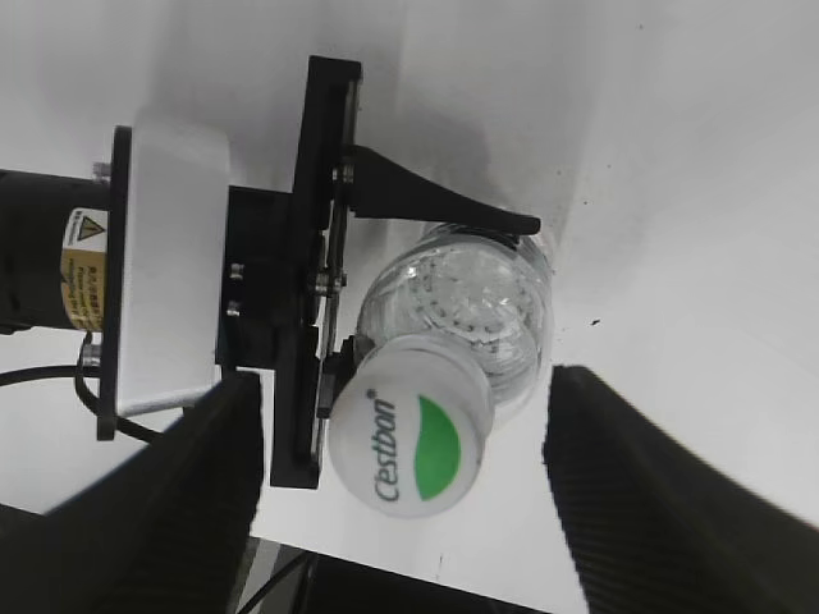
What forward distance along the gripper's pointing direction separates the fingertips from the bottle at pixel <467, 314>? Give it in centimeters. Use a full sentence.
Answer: Along where the gripper points, the separation between its tips and the bottle at pixel <467, 314> is 5.2 cm.
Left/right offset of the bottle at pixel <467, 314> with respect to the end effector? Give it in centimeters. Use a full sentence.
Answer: To line the gripper up with the bottle at pixel <467, 314>, it needs to move 1.8 cm to the right.
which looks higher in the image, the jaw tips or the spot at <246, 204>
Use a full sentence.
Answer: The spot at <246, 204> is higher in the image.
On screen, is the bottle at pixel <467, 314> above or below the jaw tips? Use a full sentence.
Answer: The bottle at pixel <467, 314> appears above the jaw tips in the 2D image.
